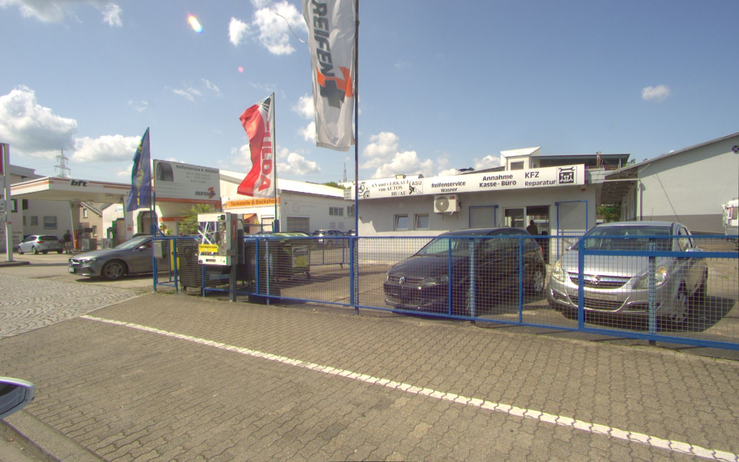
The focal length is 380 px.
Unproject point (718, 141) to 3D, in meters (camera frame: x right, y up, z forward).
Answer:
(23.16, 6.19, 25.13)

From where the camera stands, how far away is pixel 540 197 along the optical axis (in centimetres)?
1340

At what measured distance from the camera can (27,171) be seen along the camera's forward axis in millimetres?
46808

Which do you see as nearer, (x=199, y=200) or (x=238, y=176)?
(x=199, y=200)

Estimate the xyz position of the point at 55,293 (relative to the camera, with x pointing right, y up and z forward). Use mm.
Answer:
(-7721, -1309, 9275)

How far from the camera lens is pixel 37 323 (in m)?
6.37

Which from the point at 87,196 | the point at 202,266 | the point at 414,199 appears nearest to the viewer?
the point at 202,266

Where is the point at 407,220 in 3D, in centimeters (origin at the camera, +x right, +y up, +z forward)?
(178, 79, 1777)

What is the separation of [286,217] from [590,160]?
214 ft

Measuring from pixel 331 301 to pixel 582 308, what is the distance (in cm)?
484

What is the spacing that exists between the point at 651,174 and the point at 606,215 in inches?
1396

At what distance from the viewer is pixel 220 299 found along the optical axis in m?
8.53

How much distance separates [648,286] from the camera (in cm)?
505

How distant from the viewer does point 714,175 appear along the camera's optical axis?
25.6 meters

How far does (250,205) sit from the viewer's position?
104 feet

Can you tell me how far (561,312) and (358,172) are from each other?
4064 mm

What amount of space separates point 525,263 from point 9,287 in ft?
43.6

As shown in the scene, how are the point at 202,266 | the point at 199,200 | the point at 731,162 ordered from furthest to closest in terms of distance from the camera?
the point at 731,162, the point at 199,200, the point at 202,266

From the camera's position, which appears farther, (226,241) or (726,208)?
(726,208)

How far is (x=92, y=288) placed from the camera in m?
10.0

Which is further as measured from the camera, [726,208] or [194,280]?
[726,208]

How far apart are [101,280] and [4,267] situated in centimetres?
976

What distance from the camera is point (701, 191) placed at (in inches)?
1021
